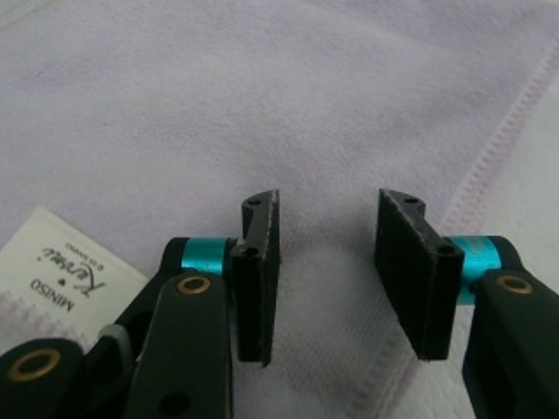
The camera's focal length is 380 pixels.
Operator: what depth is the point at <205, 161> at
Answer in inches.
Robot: That's 5.7in.
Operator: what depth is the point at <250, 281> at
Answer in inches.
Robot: That's 2.9in.
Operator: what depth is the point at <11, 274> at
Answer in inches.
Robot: That's 4.5in.
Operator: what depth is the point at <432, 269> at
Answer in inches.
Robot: That's 2.8in.
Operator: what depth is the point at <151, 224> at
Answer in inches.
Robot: That's 5.0in.
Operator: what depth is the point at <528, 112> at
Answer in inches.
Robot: That's 6.3in.
